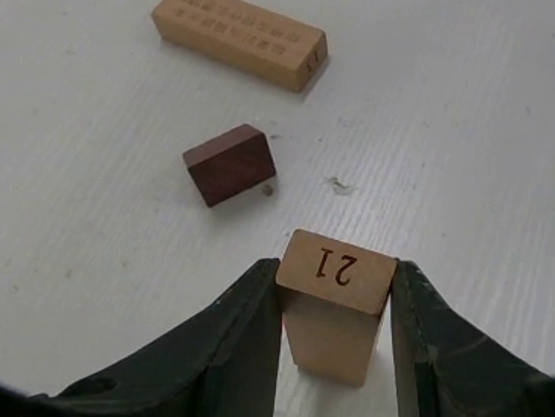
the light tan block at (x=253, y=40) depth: 25 cm
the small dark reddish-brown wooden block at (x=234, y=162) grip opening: 3 cm
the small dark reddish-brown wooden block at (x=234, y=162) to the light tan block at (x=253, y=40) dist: 6 cm
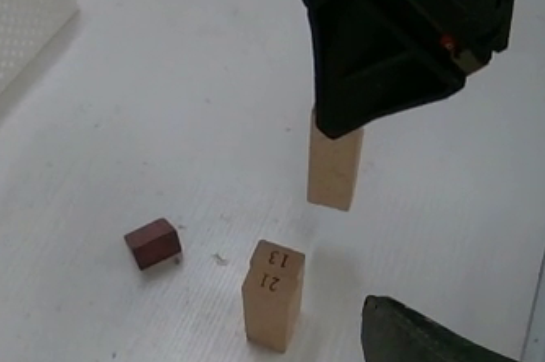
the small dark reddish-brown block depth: 39 cm
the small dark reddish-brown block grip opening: 3 cm
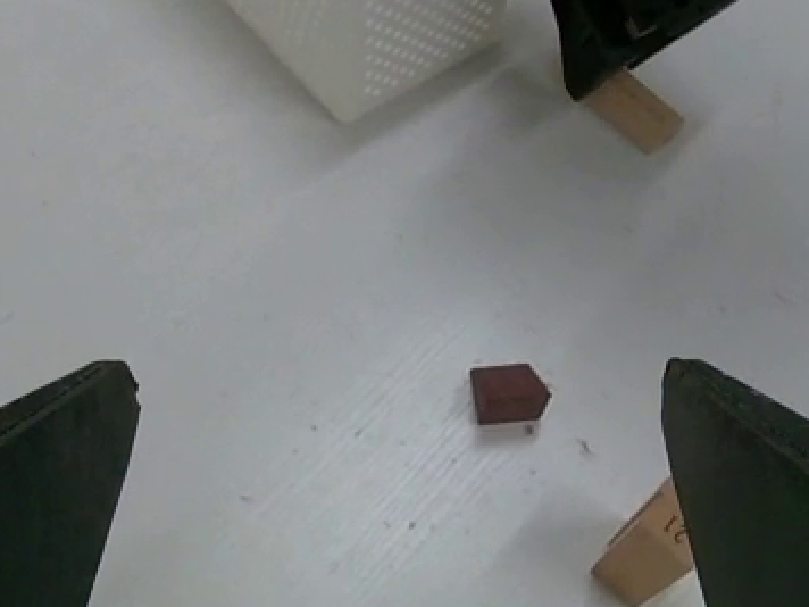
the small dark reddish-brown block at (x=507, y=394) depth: 40 cm
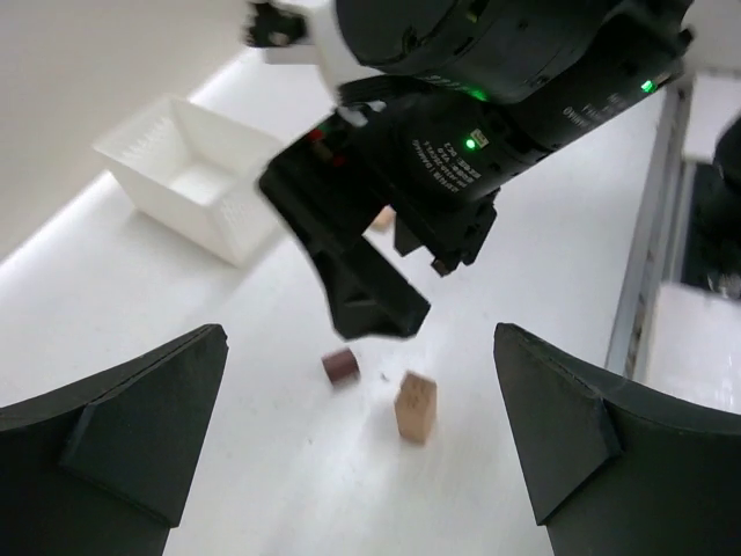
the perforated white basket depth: 63 cm
